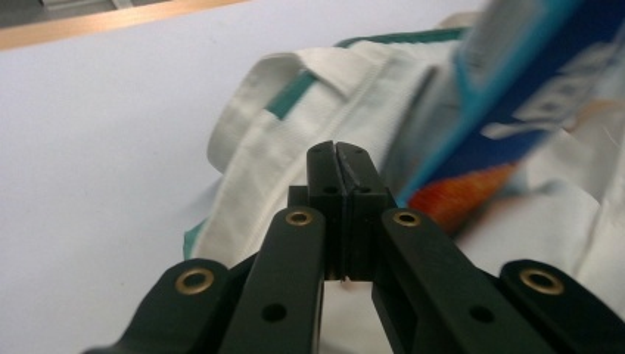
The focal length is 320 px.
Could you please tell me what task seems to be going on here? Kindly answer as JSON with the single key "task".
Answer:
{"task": "moving a packaged item into or out of a fabric bag"}
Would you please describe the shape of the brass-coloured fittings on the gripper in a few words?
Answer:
Small round rings.
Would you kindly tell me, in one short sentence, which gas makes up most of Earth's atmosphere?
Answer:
Nitrogen makes up most of Earth's atmosphere.
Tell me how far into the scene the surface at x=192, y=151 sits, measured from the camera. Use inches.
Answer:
9.5in
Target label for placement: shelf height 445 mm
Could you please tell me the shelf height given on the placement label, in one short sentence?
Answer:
The shelf height given on the label is 445 mm.
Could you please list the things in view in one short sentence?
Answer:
I can see a black gripper, white fabric with green trim, a blurry blue and orange package, and a pale surface with a wooden edge.
